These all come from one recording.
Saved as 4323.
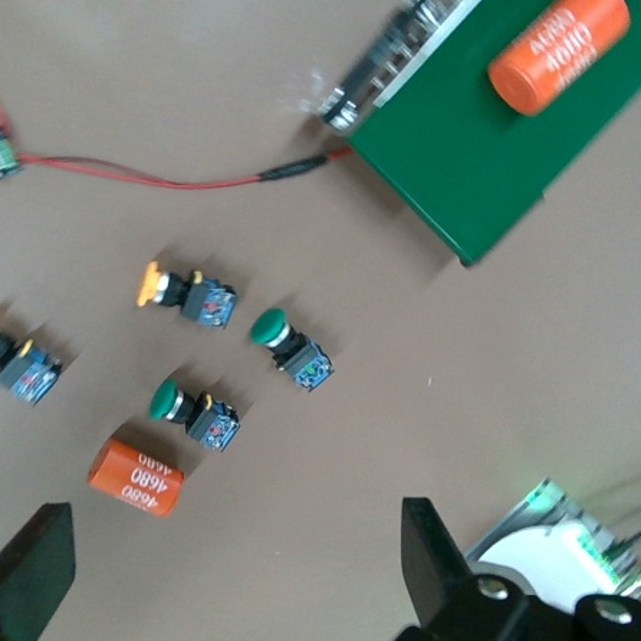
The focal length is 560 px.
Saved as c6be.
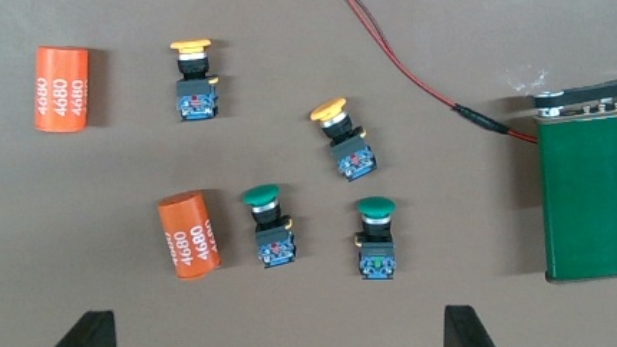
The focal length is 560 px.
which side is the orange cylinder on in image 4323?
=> Left.
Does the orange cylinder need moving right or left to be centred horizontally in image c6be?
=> Right.
